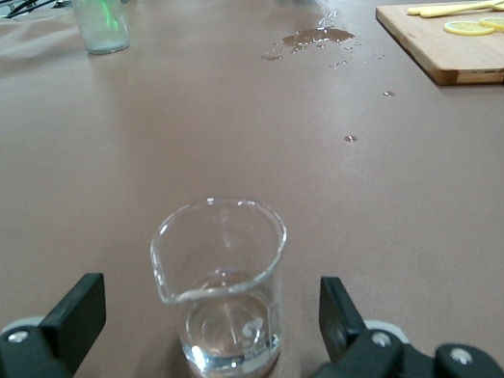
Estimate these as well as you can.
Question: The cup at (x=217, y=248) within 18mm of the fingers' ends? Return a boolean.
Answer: False

